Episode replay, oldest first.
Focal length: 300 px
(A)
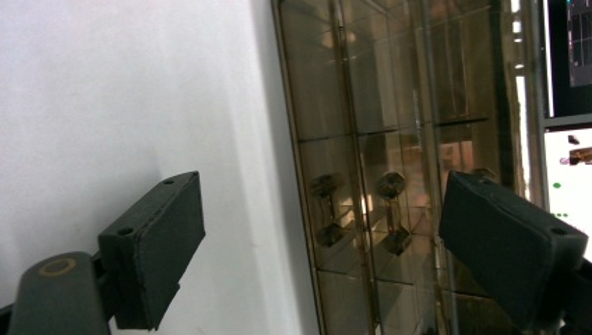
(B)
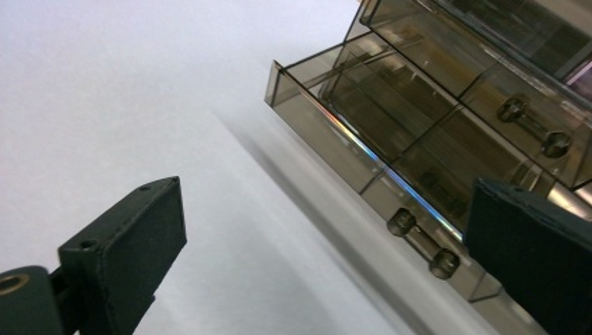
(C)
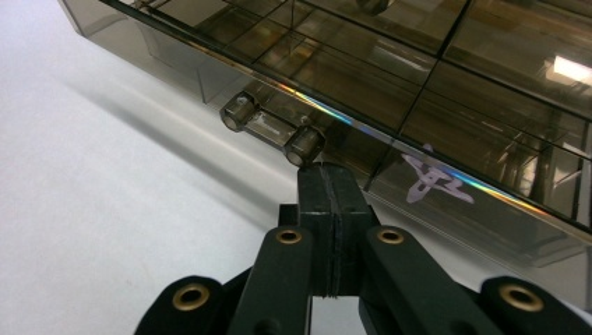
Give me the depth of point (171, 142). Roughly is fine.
0.16 m.
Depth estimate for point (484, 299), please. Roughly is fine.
0.05 m.
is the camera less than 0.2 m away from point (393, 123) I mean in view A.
Yes.
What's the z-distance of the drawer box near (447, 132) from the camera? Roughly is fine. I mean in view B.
0.18 m.
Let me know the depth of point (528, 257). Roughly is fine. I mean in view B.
0.07 m.
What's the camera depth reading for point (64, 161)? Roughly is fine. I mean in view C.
0.15 m.
